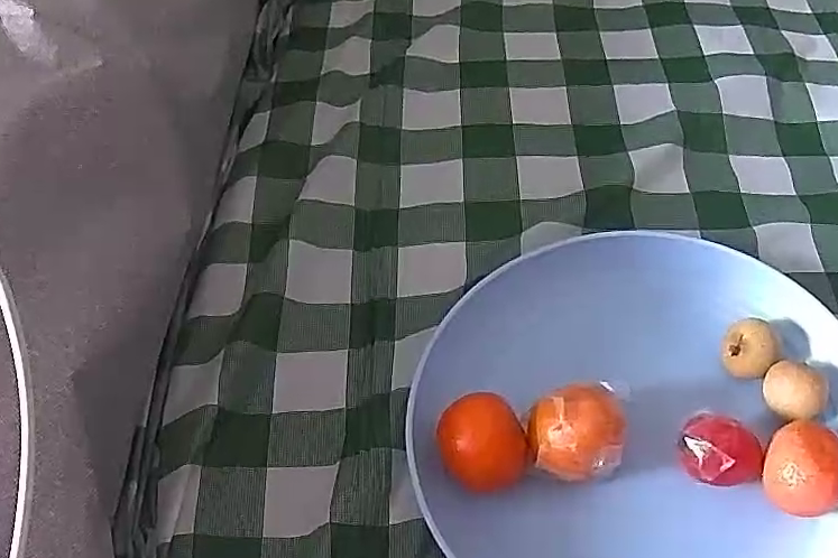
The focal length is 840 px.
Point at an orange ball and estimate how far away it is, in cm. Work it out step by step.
Position in the image: (807, 472)
Edge pixels: (807, 421), (807, 517)
Span in the image = 517 - 421 = 96 px
Actual span ≈ 3.7 cm
Distance from the camera = focal length · actual span / span in the image = 840 · 3.7 / 96 = 32.4 cm
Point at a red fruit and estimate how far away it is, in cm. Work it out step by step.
Position in the image: (719, 452)
Edge pixels: (679, 449), (762, 449)
Span in the image = 762 - 679 = 83 px
Actual span ≈ 3.3 cm
Distance from the camera = focal length · actual span / span in the image = 840 · 3.3 / 83 = 33.4 cm
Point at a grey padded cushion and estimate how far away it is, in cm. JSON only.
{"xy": [53, 47], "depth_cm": 27.6}
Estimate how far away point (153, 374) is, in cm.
33.4
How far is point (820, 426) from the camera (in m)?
0.339
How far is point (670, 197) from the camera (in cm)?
41.8
